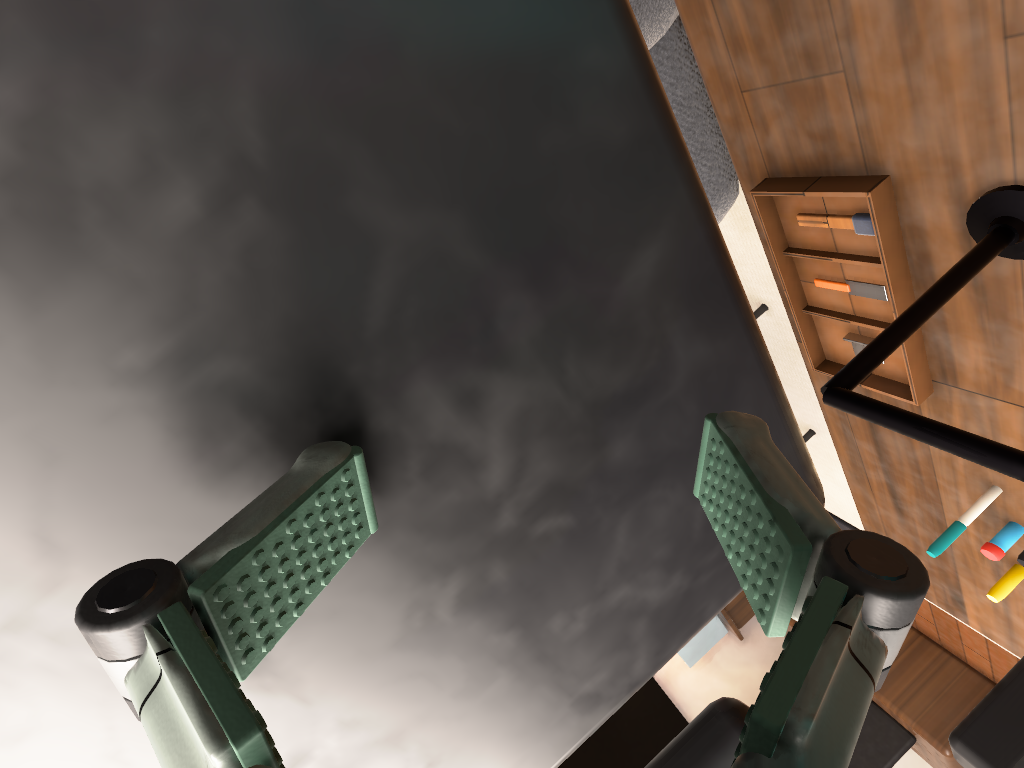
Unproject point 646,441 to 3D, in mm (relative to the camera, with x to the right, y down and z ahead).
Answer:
(42, 18, 168)

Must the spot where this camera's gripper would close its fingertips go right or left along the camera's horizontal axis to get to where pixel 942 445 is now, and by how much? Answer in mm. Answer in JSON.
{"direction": "right", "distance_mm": 321}

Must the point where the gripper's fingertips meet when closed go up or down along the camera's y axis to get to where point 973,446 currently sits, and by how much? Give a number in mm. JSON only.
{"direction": "down", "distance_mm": 25}

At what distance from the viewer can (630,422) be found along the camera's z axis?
16.3 cm

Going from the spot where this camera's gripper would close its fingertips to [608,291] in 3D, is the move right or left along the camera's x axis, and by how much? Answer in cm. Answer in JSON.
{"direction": "right", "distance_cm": 2.6}

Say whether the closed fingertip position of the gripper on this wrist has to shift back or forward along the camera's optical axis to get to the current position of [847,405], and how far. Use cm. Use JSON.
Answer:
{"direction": "forward", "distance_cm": 33.0}

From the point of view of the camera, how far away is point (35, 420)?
0.104 metres

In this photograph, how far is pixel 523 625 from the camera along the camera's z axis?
0.173 m

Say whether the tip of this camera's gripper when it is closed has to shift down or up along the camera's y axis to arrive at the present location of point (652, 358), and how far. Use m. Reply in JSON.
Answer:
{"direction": "up", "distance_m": 0.027}

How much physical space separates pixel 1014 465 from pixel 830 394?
0.138 metres

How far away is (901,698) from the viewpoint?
3.202 m

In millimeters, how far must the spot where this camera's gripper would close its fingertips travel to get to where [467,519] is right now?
28

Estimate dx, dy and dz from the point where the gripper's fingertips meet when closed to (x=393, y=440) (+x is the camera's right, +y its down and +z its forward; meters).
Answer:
(-0.030, -0.005, -0.001)

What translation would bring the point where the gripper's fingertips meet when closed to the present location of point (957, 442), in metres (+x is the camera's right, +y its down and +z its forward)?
(0.324, 0.023, 0.255)

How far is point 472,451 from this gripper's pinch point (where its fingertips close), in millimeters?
15

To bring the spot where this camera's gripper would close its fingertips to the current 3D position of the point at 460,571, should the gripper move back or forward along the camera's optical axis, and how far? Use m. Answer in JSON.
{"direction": "forward", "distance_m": 0.021}

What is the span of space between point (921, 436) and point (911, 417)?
17 millimetres

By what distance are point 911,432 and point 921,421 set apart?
1.1 cm

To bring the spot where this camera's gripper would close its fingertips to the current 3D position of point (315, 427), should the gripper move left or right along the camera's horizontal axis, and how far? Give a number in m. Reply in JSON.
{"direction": "left", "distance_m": 0.047}

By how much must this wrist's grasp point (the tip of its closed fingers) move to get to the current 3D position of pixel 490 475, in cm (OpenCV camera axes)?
(-0.6, 0.6, 1.4)
